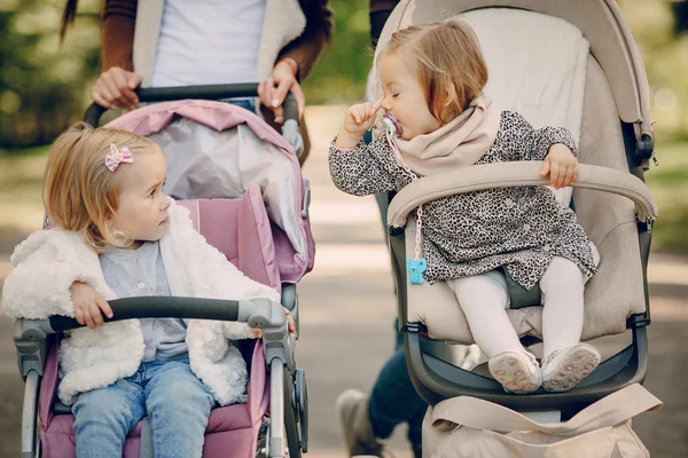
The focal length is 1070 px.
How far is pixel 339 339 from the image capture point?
5543mm

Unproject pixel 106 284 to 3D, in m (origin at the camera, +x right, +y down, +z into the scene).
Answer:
(-0.62, 0.14, 2.79)

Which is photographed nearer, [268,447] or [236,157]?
[268,447]

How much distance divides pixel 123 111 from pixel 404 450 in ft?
5.59

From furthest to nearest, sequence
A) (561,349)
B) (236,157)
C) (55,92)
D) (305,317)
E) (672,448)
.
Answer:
(55,92) > (305,317) > (672,448) > (236,157) > (561,349)

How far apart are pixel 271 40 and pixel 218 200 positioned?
710 mm

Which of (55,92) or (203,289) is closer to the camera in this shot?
(203,289)

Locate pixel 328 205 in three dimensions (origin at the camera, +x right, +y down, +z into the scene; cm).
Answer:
(-13, -20, 897)

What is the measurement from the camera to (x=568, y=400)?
266cm

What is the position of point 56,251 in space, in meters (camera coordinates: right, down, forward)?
(-0.75, 0.06, 2.78)

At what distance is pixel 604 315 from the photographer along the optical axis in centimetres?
288

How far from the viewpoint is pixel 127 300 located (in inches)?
101

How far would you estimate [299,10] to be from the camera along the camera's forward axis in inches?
146

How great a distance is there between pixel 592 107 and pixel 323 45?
3.42ft

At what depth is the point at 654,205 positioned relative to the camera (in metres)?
2.87

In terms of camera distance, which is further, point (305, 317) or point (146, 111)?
point (305, 317)

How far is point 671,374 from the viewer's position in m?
5.00

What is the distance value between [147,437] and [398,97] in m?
1.12

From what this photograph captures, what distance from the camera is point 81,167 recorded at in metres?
2.77

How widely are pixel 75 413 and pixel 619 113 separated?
70.1 inches

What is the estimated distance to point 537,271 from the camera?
9.43 ft

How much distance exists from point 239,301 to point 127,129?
907 millimetres

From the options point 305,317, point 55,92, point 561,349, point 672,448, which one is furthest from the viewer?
point 55,92
